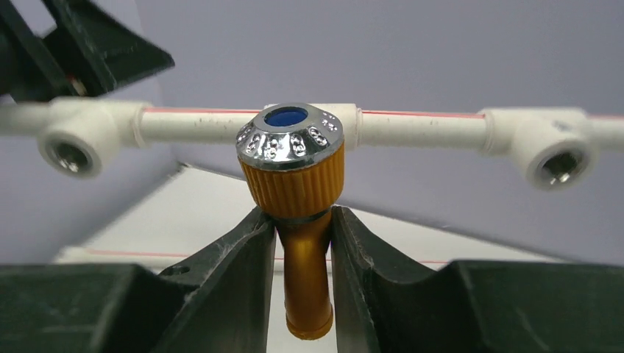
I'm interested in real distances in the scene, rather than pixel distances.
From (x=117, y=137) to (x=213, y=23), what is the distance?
49.8cm

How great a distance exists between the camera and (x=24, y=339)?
29mm

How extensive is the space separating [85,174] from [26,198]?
0.513m

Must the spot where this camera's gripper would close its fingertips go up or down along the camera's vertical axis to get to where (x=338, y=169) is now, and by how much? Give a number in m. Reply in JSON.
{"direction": "up", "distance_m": 0.020}

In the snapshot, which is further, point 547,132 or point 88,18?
point 88,18

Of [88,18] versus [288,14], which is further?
[288,14]

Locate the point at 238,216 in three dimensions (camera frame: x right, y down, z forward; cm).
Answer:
(-15.4, 9.0, 68.6)

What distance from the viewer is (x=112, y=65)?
0.240 meters

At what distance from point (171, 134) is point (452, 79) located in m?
0.452

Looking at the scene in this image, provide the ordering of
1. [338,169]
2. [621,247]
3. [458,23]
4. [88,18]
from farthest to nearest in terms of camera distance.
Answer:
[621,247], [458,23], [88,18], [338,169]

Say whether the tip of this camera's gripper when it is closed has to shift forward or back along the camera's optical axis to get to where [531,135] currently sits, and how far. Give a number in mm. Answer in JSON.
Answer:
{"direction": "forward", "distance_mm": 43}

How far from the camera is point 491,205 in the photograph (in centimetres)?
57.9

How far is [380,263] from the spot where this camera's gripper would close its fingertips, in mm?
72

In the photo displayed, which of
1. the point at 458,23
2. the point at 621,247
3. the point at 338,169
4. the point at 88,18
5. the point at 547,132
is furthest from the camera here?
the point at 621,247

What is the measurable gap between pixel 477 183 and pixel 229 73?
535mm

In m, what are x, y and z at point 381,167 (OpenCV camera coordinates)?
(0.144, -0.015, 0.634)

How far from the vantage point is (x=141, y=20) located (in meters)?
0.687

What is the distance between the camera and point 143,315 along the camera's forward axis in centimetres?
3.0

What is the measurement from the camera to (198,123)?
213 mm

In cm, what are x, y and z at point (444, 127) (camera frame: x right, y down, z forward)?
(9.0, -3.2, 21.2)

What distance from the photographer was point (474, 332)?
3.1 centimetres

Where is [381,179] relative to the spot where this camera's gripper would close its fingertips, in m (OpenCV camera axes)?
(0.149, -0.009, 0.498)

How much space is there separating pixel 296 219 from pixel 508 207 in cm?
58.6

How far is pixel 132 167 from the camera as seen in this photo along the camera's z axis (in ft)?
2.517

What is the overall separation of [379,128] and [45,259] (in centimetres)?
72.7

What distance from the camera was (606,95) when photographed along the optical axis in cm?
44.2

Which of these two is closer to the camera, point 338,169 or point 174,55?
point 338,169
